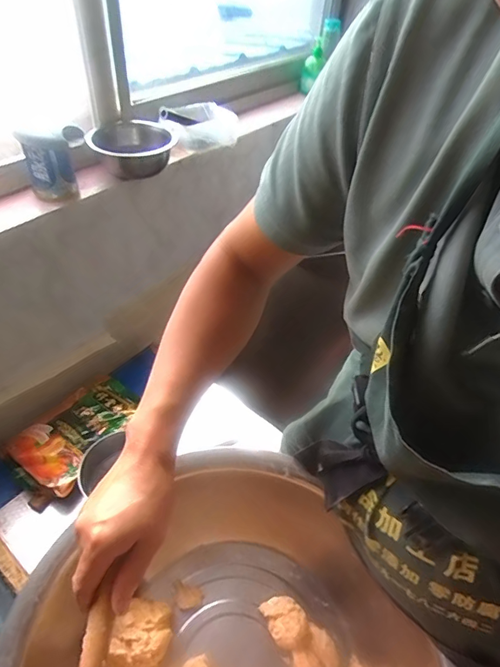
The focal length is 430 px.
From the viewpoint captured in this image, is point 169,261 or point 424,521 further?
point 169,261

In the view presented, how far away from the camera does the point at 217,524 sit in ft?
2.027

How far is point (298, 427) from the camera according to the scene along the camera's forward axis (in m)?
0.516

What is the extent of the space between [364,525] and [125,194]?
79.6cm

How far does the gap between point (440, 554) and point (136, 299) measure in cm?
88.6

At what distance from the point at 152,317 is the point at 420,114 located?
0.935 m

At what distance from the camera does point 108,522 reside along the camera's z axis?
362 mm

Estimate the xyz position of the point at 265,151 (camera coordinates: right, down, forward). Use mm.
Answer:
(44, -516, 1232)

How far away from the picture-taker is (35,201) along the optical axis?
0.854 metres

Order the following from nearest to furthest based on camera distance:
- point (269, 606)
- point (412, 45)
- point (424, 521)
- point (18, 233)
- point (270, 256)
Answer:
point (412, 45) → point (424, 521) → point (270, 256) → point (269, 606) → point (18, 233)

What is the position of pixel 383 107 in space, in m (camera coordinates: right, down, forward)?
(0.082, -0.138, 0.266)

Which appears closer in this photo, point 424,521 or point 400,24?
point 400,24

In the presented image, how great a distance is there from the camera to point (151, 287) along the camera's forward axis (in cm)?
108.8

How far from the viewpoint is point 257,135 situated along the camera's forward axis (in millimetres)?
1191

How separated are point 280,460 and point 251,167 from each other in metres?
0.894

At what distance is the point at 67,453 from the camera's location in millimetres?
899

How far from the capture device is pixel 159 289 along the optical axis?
1105 mm

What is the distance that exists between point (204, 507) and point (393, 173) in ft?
1.686

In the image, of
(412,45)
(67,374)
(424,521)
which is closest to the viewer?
(412,45)

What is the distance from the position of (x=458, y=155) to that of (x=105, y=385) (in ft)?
3.141

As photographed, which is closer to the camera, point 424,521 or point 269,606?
point 424,521

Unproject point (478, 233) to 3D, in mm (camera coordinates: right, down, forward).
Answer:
(121, -53, 230)

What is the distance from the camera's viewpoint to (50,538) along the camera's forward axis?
86.0cm
